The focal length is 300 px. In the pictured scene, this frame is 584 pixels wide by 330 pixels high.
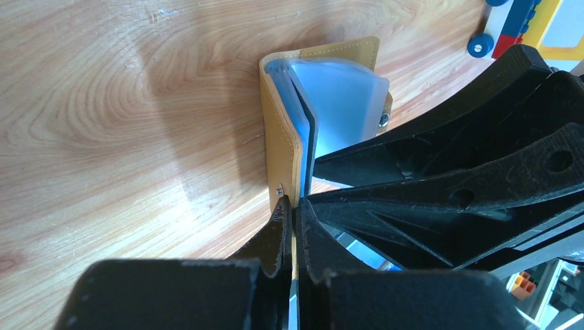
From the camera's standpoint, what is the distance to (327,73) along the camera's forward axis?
0.17 meters

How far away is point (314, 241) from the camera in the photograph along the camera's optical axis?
0.09 metres

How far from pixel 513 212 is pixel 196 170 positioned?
0.503 ft

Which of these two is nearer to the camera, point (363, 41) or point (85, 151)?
point (85, 151)

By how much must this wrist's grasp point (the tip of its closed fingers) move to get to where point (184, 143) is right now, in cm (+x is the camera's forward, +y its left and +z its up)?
(0.7, 5.8, 3.0)

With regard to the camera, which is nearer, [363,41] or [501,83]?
[501,83]

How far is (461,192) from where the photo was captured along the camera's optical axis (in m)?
0.12

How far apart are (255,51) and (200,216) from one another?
0.356 ft

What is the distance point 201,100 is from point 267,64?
0.132ft

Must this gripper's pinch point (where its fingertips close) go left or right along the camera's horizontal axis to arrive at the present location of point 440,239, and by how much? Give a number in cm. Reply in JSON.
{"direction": "right", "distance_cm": 7.2}

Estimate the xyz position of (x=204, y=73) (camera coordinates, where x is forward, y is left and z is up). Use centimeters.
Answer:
(14.4, 4.5, 4.6)

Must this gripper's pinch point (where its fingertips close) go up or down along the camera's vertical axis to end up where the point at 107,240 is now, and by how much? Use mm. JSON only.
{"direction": "down", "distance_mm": 20}

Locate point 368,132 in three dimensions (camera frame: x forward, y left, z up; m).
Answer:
(0.199, -0.047, 0.024)

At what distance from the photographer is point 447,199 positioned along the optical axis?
12.0cm

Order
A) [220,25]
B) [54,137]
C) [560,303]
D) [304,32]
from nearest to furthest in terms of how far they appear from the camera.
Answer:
[54,137] < [220,25] < [304,32] < [560,303]

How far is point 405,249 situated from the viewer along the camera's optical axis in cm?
16.2

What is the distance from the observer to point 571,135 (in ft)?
0.31

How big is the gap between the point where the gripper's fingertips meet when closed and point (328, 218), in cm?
2.1

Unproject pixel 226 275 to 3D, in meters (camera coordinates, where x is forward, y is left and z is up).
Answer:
(0.032, 0.008, -0.012)

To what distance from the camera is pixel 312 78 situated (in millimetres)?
167

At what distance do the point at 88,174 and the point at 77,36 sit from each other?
58mm

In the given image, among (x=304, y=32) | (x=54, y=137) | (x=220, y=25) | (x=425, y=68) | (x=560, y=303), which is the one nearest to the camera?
(x=54, y=137)

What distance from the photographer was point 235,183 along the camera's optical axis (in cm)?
20.1

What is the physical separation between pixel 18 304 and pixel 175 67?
0.13 meters

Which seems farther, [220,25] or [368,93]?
[368,93]

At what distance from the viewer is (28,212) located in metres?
0.12

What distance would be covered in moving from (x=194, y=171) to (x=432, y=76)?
30.4 cm
